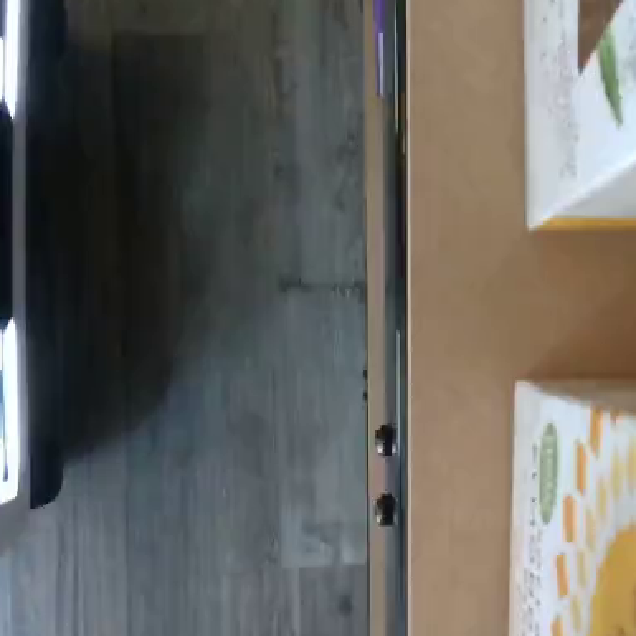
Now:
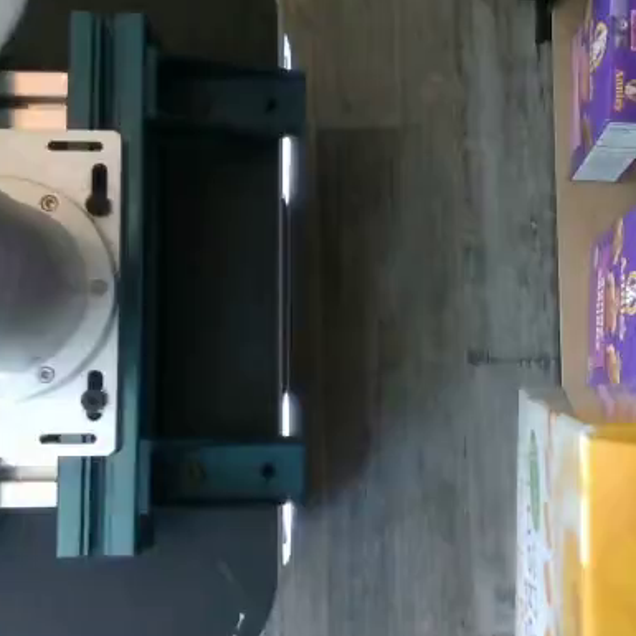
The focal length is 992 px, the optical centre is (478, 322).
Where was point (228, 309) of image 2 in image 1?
out of view
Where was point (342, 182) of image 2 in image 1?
[140, 93]
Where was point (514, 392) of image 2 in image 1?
[327, 320]
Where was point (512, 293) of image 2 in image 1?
[327, 216]
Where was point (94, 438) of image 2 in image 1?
out of view
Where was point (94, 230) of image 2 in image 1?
out of view
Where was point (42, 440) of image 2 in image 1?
out of view
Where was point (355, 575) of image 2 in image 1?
[155, 509]
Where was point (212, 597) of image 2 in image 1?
out of view
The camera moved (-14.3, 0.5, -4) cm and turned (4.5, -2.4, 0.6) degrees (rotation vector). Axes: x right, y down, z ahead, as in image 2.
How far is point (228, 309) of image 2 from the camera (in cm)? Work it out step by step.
Match in image 1: out of view, so can't triangulate
Estimated depth: about 65.5 cm
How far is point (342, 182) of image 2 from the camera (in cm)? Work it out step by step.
Match in image 1: (140, 93)
Lens distortion: small
Without the rotation = (140, 93) rotated by (-4.5, 2.4, -0.6) degrees = (188, 179)
Disparity in x = 188 - 342 = -154 px
Pixels from centre = 188 - 478 = -290 px
Depth = (focal length * move right - pixels from centre * move ahead) / disparity = (992 * (-14.3) - (-290) * (-4)) / (-154) = (-14185.6 - 1160) / (-154) = -15345.6 / (-154) = 99.6 cm
